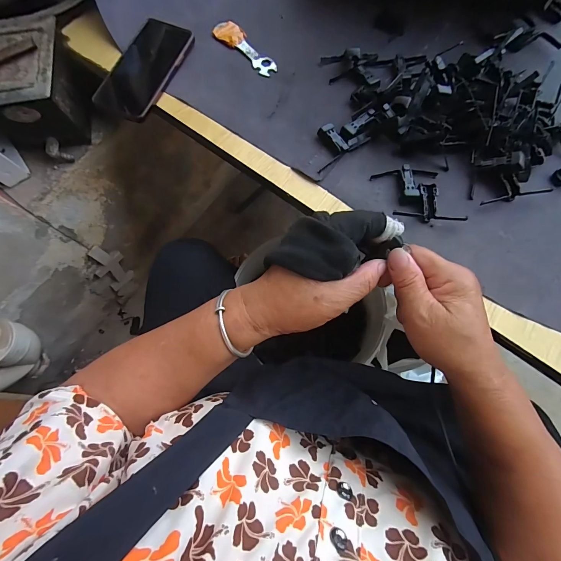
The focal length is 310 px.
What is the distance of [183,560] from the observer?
14.9 cm

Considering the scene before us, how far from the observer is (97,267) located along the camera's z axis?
0.689 meters

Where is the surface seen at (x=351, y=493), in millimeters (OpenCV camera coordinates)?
(53, 158, 228)

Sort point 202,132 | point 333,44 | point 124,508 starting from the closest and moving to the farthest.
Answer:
point 124,508 → point 202,132 → point 333,44

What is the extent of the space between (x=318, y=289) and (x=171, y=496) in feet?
0.494

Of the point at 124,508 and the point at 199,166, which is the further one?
the point at 199,166

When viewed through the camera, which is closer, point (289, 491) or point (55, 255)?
point (289, 491)

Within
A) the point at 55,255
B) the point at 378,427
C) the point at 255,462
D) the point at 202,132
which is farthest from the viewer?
the point at 55,255

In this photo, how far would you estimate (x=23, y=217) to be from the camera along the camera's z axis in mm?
491

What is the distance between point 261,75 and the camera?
1.429 ft

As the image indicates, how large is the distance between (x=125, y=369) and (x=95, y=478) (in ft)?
0.265

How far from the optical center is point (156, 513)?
15.5 cm

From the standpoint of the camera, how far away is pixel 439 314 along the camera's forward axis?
0.718 ft

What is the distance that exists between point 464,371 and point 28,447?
0.285 meters

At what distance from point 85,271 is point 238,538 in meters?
0.664

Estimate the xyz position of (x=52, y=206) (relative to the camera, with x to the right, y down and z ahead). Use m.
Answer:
(-0.386, -0.126, 0.520)

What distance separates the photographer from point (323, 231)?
0.214m

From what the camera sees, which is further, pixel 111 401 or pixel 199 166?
pixel 199 166

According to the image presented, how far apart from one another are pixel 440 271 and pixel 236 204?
2.625 feet

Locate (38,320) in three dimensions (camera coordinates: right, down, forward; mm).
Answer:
(-513, 85, 652)

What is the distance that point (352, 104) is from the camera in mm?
419

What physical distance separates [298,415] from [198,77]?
0.454 meters

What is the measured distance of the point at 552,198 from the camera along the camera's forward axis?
386 millimetres
